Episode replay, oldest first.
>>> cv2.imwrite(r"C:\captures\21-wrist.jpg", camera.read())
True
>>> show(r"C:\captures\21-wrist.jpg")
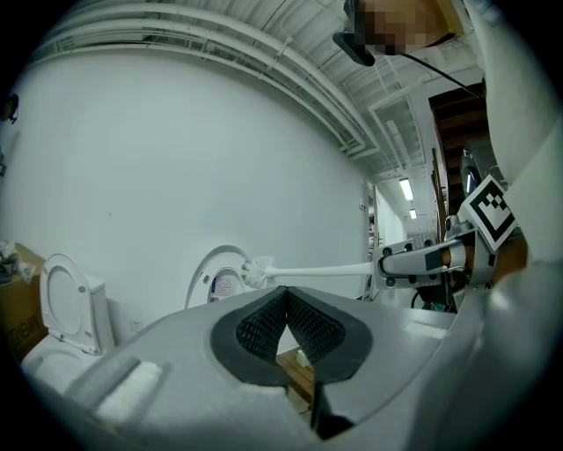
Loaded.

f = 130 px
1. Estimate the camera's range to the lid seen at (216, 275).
The lid seen at (216, 275) has a depth from the camera of 64.7 cm.
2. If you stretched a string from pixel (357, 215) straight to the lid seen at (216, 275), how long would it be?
distance from pixel (357, 215) to the lid seen at (216, 275) is roughly 187.8 cm
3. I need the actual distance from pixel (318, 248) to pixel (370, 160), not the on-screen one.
The actual distance between pixel (318, 248) and pixel (370, 160) is close to 209.2 cm.
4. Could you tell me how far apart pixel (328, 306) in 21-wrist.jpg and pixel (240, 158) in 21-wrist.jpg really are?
The distance from pixel (328, 306) in 21-wrist.jpg to pixel (240, 158) in 21-wrist.jpg is 98.1 cm.
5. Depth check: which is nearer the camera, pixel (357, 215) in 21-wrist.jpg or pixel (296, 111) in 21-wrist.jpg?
Of pixel (357, 215) in 21-wrist.jpg and pixel (296, 111) in 21-wrist.jpg, the camera is closer to pixel (296, 111) in 21-wrist.jpg.
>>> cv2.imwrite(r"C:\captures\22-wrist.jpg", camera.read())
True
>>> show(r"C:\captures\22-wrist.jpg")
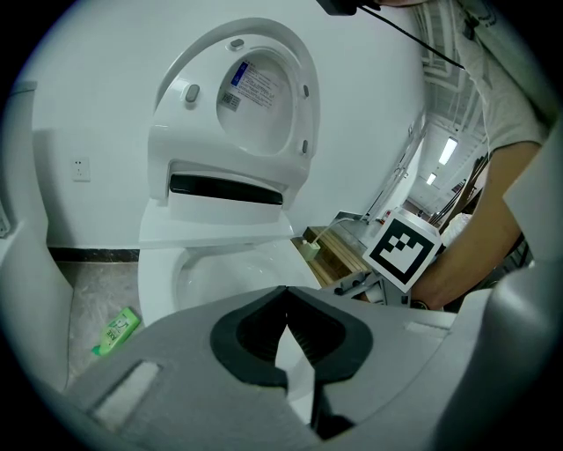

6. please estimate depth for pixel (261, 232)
The camera's distance to pixel (261, 232) comes out to 36.4 cm.
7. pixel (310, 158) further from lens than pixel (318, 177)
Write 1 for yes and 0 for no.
0
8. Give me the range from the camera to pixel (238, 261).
The estimated depth of pixel (238, 261) from the camera is 41.8 cm.
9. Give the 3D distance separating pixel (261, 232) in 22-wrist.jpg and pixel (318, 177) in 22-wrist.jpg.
The distance of pixel (261, 232) in 22-wrist.jpg from pixel (318, 177) in 22-wrist.jpg is about 60.7 cm.
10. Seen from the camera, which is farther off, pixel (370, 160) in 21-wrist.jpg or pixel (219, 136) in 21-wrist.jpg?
Of pixel (370, 160) in 21-wrist.jpg and pixel (219, 136) in 21-wrist.jpg, the more distant from the viewpoint is pixel (370, 160) in 21-wrist.jpg.
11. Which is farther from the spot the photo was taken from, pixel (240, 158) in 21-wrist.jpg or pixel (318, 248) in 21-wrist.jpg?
Between pixel (240, 158) in 21-wrist.jpg and pixel (318, 248) in 21-wrist.jpg, the object deeper in the scene is pixel (318, 248) in 21-wrist.jpg.
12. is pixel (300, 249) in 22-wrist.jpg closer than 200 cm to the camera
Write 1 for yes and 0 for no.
1
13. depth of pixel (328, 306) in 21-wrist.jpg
Pixel (328, 306) in 21-wrist.jpg appears at a camera distance of 6.8 cm.
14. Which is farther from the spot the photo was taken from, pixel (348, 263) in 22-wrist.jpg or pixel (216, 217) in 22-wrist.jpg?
Between pixel (348, 263) in 22-wrist.jpg and pixel (216, 217) in 22-wrist.jpg, the one lying at greater depth is pixel (348, 263) in 22-wrist.jpg.
